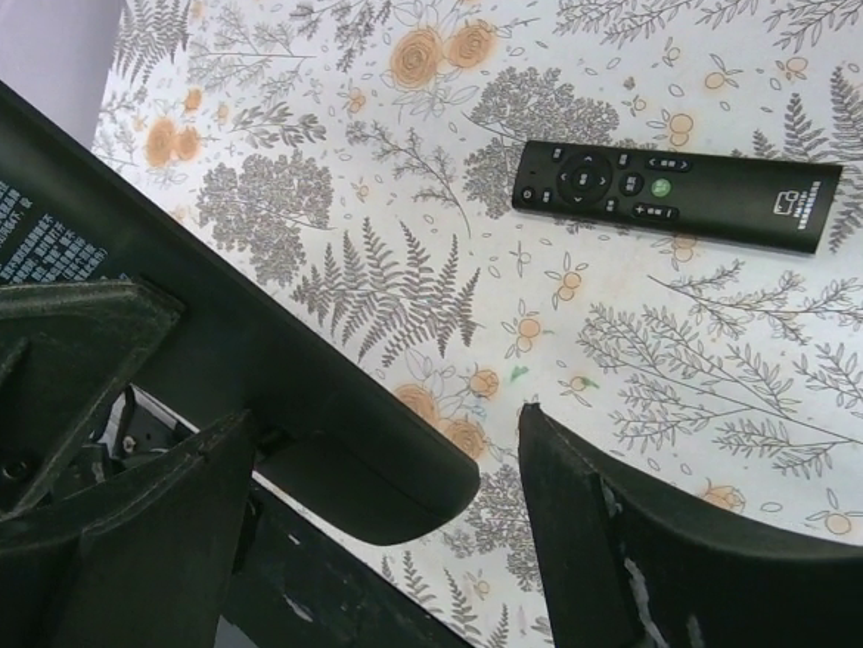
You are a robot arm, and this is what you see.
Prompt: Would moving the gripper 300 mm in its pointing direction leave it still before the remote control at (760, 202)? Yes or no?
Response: no

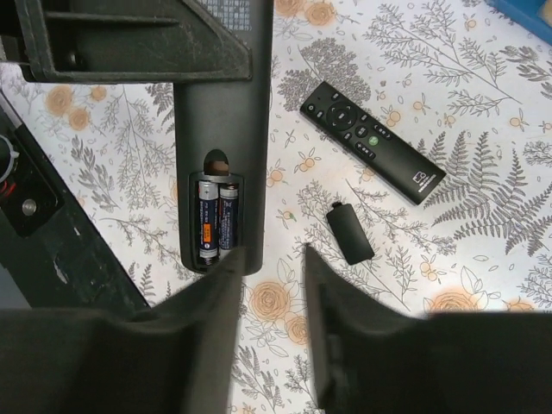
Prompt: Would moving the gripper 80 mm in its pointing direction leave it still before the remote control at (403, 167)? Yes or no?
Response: yes

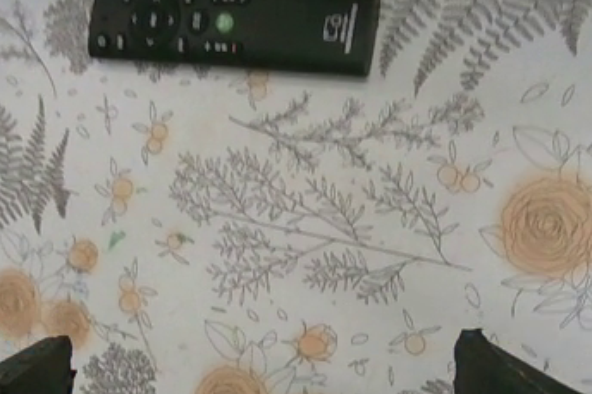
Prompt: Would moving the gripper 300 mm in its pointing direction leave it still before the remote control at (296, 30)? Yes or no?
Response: no

